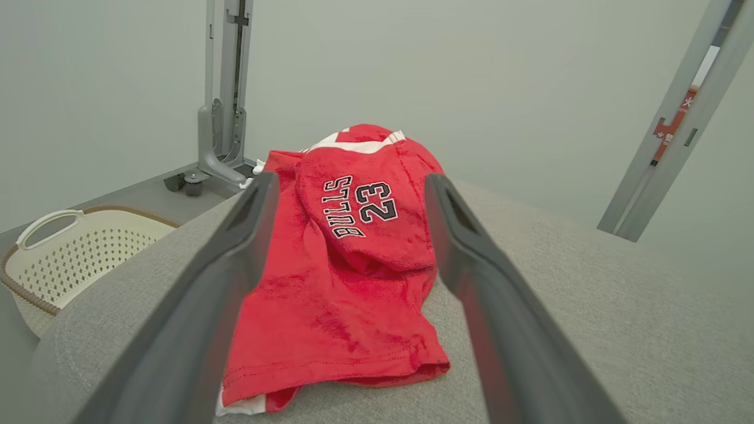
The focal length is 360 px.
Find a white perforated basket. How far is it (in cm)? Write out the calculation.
Location: (47, 271)
Opposite edges: (14, 297), (127, 207)
Size in pixels = √((127 - 14)² + (297 - 207)²) = 144 px
Real size ≈ 24.5 cm
Distance from the camera = focal length × real size / size in pixels = 360 × 24.5 / 144 = 61.2 cm
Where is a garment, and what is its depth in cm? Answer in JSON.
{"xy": [334, 326], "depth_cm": 25.1}
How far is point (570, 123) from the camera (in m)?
0.74
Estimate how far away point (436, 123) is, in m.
0.86
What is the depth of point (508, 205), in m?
0.50
